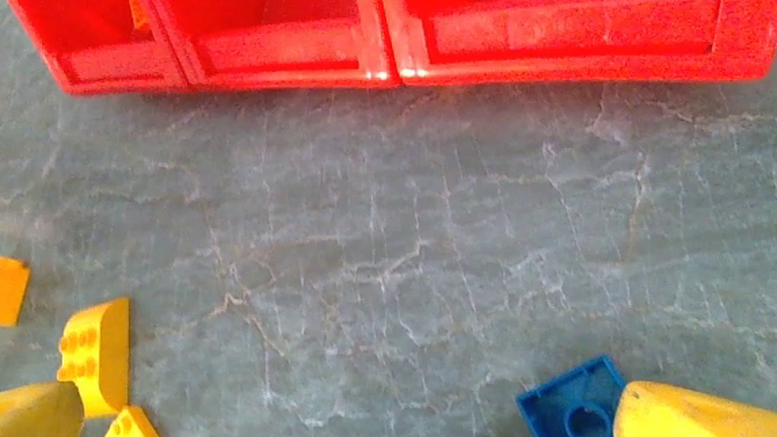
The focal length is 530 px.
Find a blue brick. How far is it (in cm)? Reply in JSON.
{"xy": [570, 410], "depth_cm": 16.3}
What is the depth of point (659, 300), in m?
0.177
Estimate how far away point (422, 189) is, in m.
0.231
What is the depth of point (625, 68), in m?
0.171
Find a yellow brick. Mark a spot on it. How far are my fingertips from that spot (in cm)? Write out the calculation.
Where the fingertips would meet: pixel (350, 408), depth ≈ 9.3 cm
Yellow brick: pixel (94, 345), depth ≈ 28.4 cm
Ahead = object depth - fingertip depth = 28.4 - 9.3 = 19.1 cm
Right of the fingertips ≈ -13.7 cm
Down from the fingertips ≈ 3.8 cm
Straight-line distance = √(ahead² + right² + down²) = √(19.1² + (-13.7)² + 3.8²) = 23.8 cm
